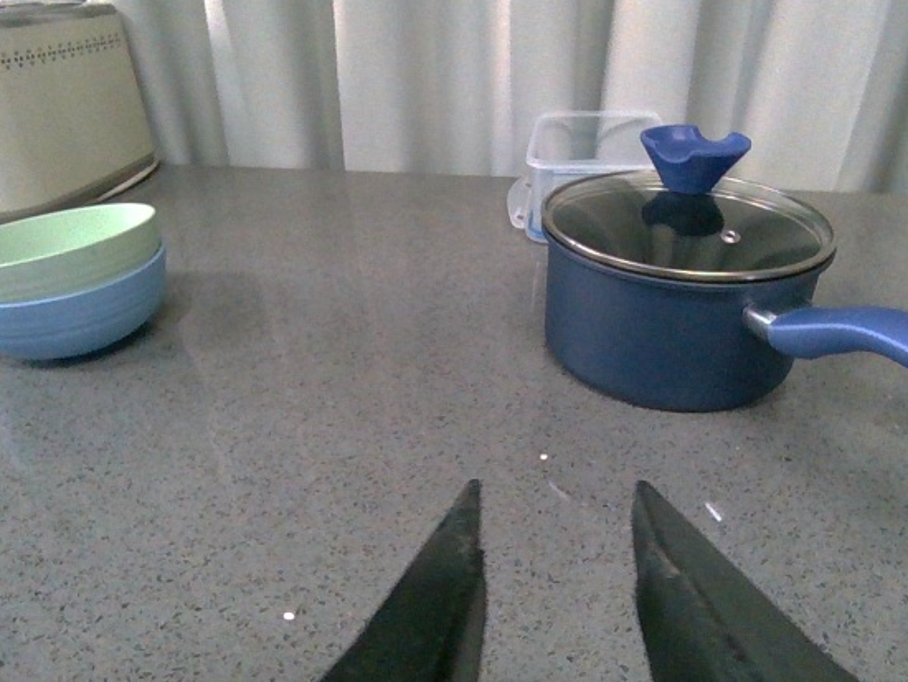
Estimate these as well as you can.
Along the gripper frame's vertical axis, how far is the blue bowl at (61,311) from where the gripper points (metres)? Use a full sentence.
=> The gripper's vertical error to the blue bowl at (61,311), expressed in its own frame, is 0.103 m down.
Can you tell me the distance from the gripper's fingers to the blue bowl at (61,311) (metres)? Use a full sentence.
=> From the fingertips, the distance to the blue bowl at (61,311) comes to 0.388 m.
